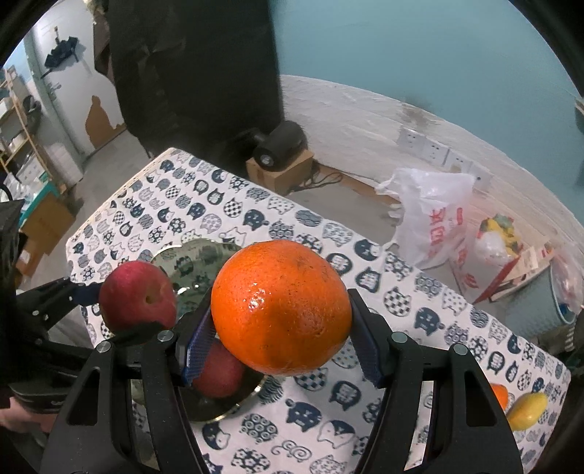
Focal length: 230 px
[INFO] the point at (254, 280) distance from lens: 8cm
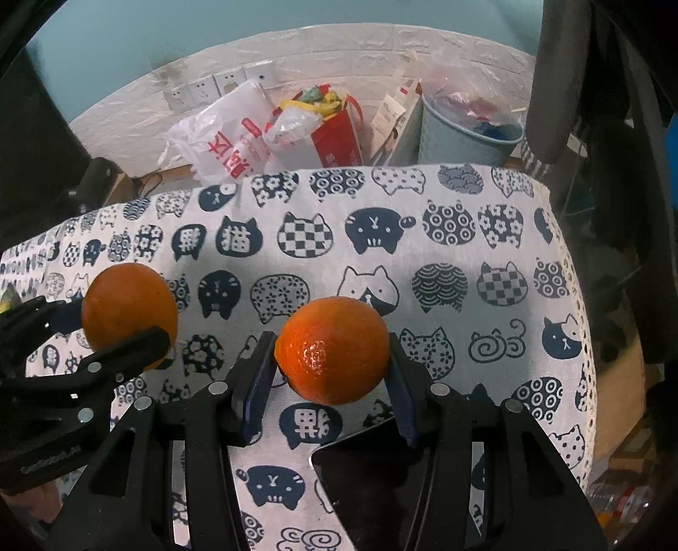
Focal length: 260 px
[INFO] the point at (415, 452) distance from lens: 12cm
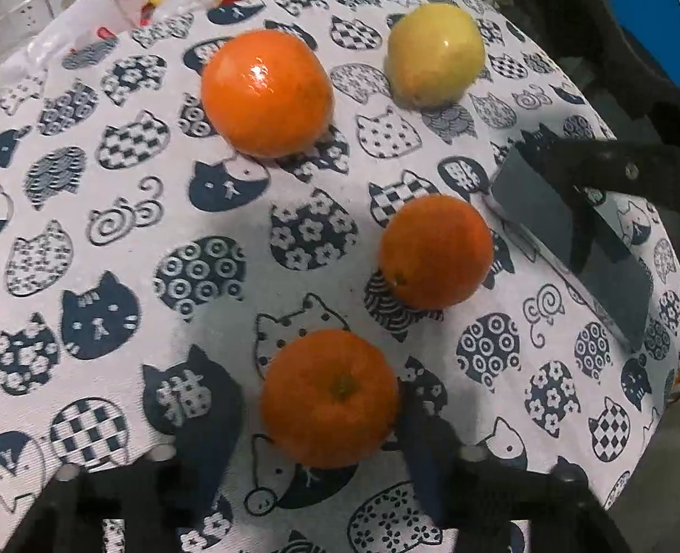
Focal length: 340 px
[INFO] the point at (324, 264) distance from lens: 15cm
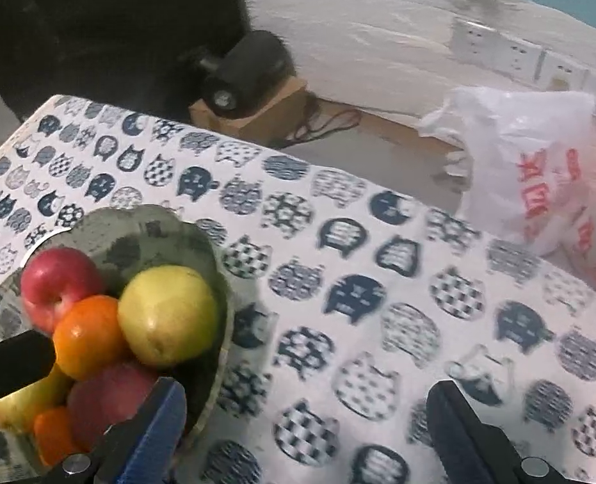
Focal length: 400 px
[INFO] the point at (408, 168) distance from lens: 85cm
